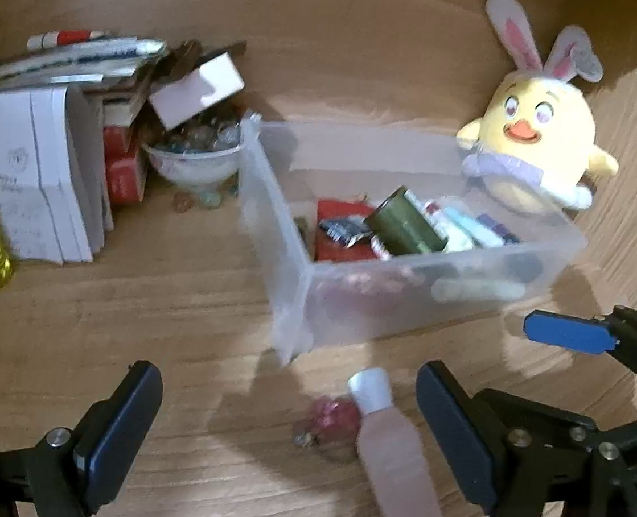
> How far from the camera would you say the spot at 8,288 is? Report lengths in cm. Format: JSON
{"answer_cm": 18.4}
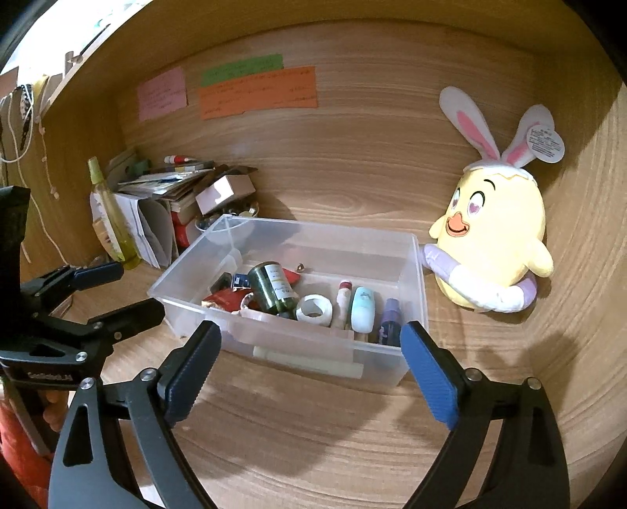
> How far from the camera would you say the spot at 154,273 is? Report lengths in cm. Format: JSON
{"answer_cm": 35.6}
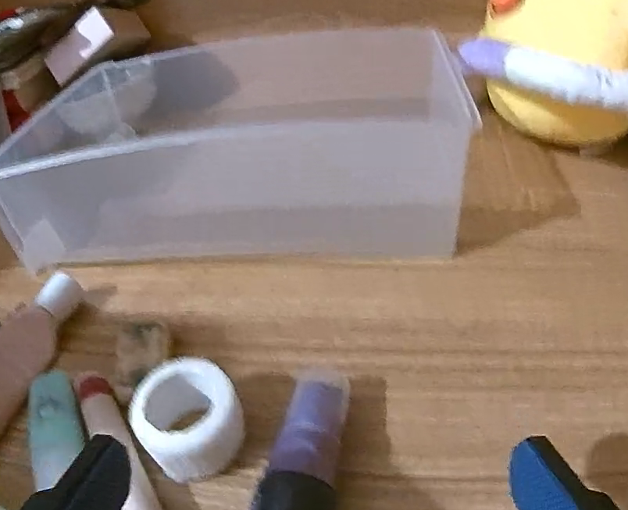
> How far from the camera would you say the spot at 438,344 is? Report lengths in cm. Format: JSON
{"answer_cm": 19.4}
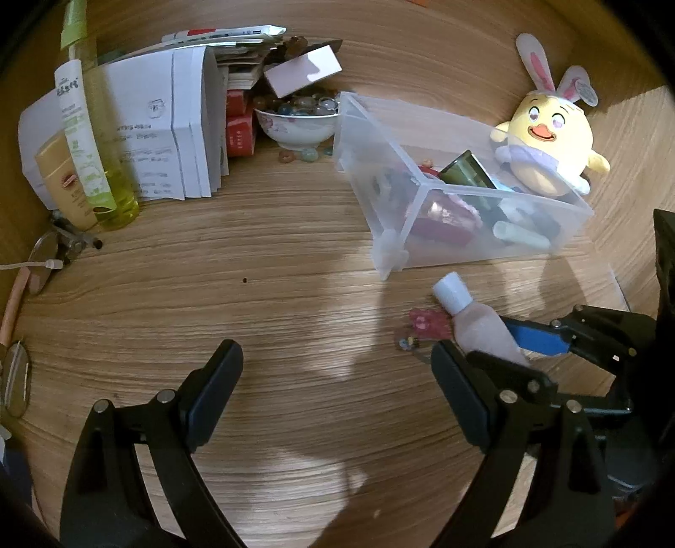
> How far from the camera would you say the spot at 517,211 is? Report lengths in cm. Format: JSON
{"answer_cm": 14.6}
